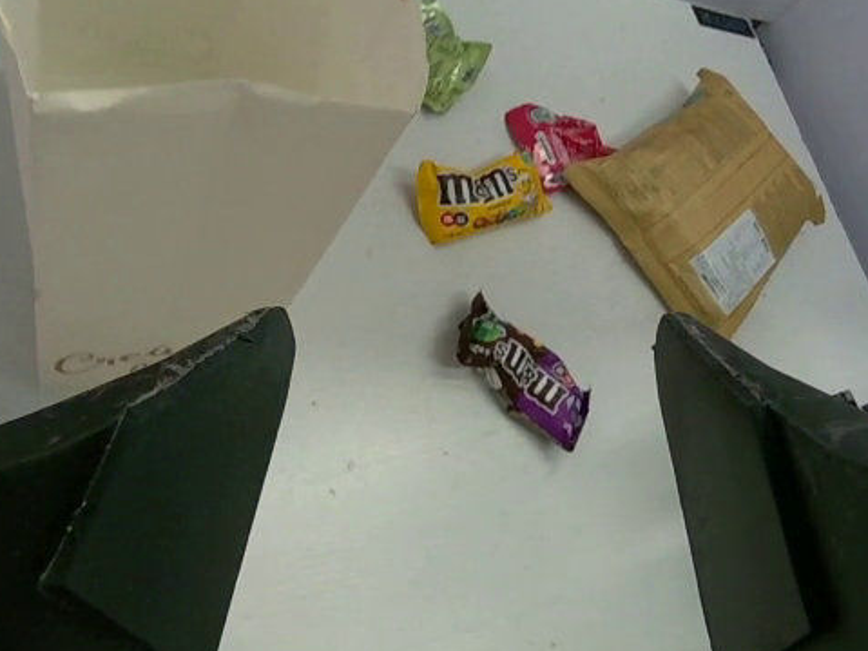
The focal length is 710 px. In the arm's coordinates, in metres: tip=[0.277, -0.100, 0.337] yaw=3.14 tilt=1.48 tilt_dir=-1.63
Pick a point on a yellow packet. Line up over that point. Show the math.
Yellow packet: at (459, 202)
Spot straight below the gripper: (198, 556)
Gap right in the image: about 0.128 m
Gap up in the image: about 0.257 m
Image right, in the arm's axes = (cos(yaw), sin(yaw)) = (cos(3.14), sin(3.14)) = (-1.000, 0.002)
Image up, in the arm's axes = (-sin(yaw), cos(yaw)) = (-0.002, -1.000)
Move = gap right * image right + gap up * image up = 0.128 * (-1.000, 0.002) + 0.257 * (-0.002, -1.000) = (-0.129, -0.257) m
Target = tip + move = (0.277, -0.100) + (-0.129, -0.257) = (0.148, -0.357) m
Length of the move = sqrt((-0.129)^2 + (-0.257)^2) = 0.288 m
Lined up already (within 0.02 m)? 0.288 >= 0.02, so no
